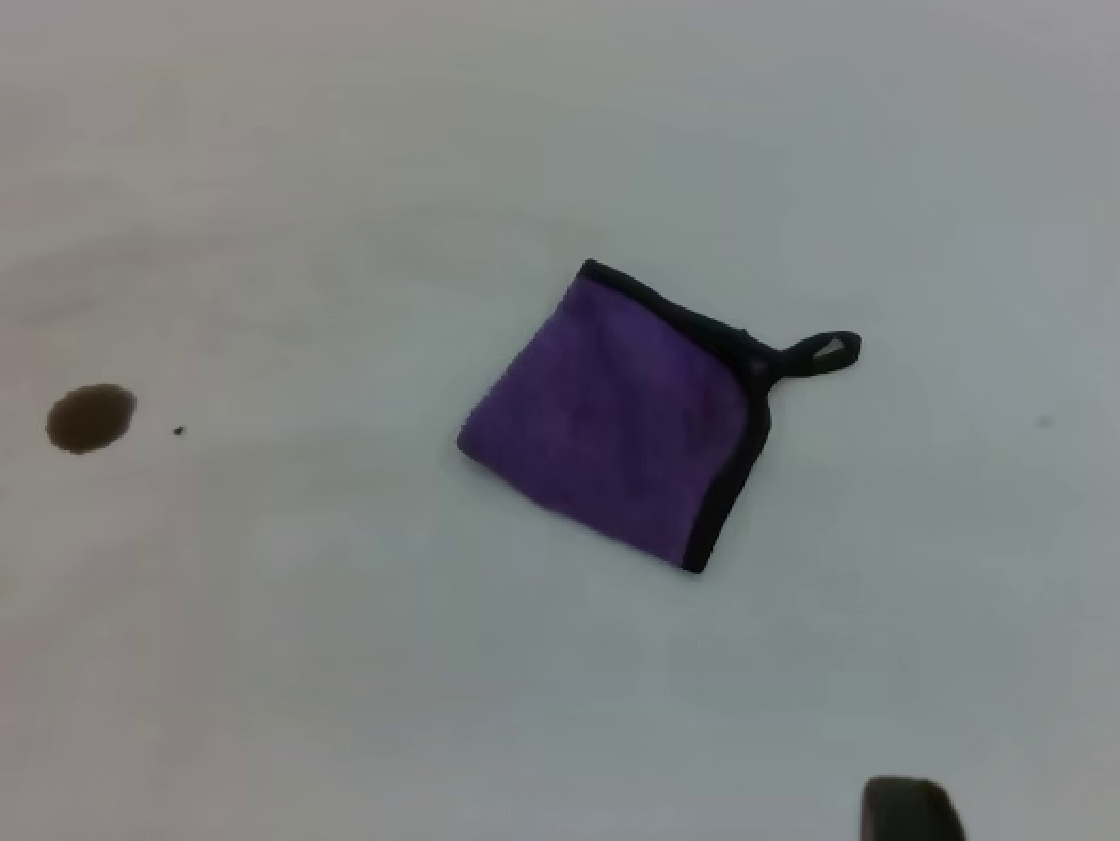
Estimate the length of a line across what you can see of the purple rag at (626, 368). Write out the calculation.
Actual size ≈ 11.1 cm
Edges: (553, 315), (751, 460)
Size in the image = sqrt((751 - 553)^2 + (460 - 315)^2) = 245 px
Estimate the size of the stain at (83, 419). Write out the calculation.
Actual size ≈ 3.5 cm
Edges: (48, 419), (131, 419)
Size in the image = 131 - 48 = 83 px
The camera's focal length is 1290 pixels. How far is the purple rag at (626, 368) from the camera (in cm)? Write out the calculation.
Distance = focal length * actual size / size in the image = 1290 * 11.1 / 245 = 58.4 cm
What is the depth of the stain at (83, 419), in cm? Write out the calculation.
Distance = focal length * actual size / size in the image = 1290 * 3.5 / 83 = 54.4 cm
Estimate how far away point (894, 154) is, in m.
0.650
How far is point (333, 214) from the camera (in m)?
0.619
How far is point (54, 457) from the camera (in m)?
0.545
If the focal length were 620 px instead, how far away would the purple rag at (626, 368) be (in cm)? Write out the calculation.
Distance = focal length * actual size / size in the image = 620 * 11.1 / 245 = 28.1 cm
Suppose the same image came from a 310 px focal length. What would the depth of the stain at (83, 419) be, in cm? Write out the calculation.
Distance = focal length * actual size / size in the image = 310 * 3.5 / 83 = 13.1 cm
